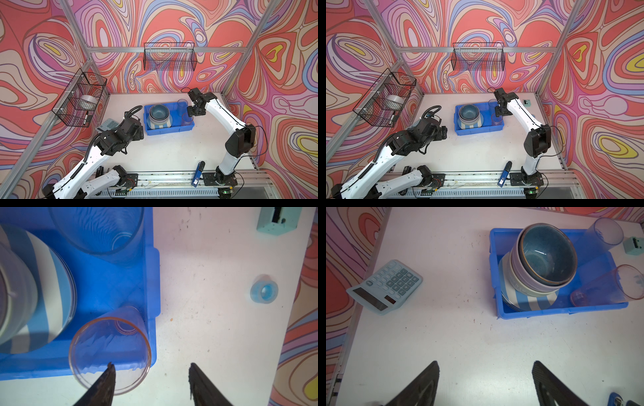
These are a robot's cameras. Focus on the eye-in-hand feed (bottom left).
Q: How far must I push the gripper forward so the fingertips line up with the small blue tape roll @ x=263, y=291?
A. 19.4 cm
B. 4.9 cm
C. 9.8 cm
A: A
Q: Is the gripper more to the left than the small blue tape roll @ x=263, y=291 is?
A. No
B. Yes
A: B
